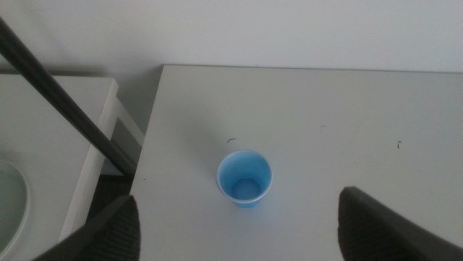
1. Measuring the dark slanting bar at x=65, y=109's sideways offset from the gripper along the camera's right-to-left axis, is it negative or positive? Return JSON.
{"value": "positive"}
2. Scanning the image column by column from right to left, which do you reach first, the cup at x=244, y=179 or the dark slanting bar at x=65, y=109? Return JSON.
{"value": "the cup"}
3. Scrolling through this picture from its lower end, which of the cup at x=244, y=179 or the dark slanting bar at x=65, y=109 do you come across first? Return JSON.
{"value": "the cup"}
